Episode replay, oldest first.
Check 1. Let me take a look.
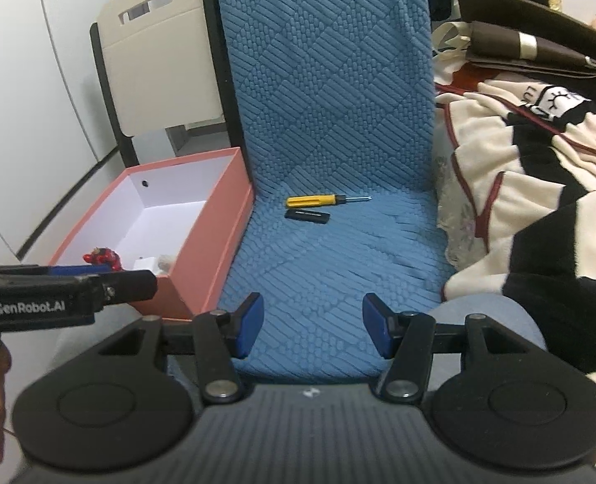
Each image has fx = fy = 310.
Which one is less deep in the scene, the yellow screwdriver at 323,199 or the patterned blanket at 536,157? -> patterned blanket
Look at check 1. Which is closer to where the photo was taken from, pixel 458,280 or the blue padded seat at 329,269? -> pixel 458,280
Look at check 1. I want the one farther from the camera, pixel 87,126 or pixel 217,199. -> pixel 87,126
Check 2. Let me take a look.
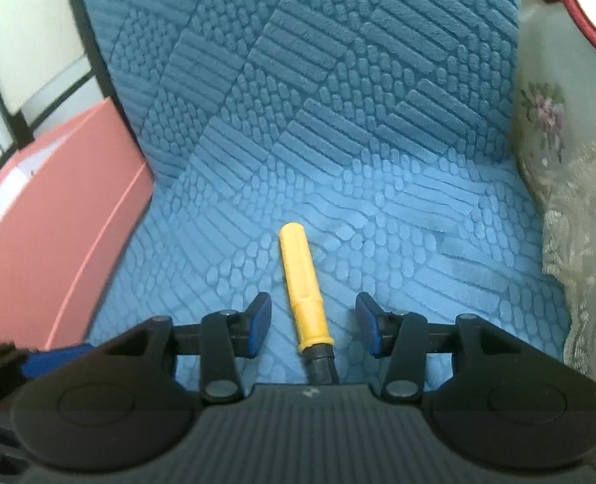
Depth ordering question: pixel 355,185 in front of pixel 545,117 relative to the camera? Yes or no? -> no
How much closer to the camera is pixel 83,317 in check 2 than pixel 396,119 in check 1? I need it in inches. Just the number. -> 9.5
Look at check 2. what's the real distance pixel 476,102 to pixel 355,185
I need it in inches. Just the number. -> 4.8
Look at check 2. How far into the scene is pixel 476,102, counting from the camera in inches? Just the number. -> 7.3
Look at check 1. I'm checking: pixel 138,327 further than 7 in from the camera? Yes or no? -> no
